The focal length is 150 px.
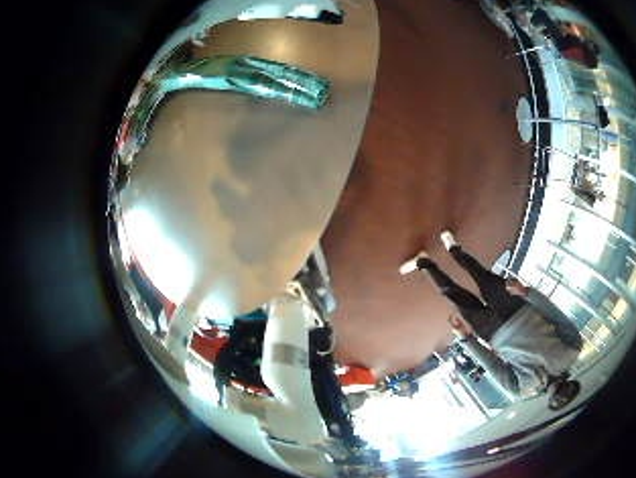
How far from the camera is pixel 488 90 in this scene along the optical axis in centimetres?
31.0

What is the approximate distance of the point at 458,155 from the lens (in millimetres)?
718

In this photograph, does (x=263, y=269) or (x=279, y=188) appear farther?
(x=263, y=269)

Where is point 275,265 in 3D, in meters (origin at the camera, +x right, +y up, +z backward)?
(-0.064, -0.039, -0.240)

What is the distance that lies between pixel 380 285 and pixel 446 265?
0.776 meters

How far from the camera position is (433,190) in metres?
0.882

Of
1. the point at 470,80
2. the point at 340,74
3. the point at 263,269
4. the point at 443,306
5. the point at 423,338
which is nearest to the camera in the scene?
the point at 340,74

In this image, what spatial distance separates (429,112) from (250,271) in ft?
4.173

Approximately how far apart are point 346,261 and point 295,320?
895 mm

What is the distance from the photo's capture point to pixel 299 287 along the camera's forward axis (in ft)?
1.222

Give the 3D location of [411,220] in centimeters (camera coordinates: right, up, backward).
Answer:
(70.8, 12.5, -101.8)

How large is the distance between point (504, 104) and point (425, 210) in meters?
1.601

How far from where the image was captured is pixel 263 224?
0.684ft

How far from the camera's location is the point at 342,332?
170.8cm

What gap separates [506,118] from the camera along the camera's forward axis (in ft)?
1.199

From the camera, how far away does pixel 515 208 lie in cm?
83.2

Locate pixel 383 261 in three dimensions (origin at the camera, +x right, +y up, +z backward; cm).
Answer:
(52.3, -20.3, -120.3)

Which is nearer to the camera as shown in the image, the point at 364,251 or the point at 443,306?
the point at 364,251

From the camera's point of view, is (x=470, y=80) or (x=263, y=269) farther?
(x=470, y=80)

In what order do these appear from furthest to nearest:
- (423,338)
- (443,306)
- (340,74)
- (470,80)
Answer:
(423,338)
(443,306)
(470,80)
(340,74)

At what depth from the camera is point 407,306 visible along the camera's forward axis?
152.6cm

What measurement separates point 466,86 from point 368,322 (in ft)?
8.475

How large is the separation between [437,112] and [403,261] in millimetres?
1276
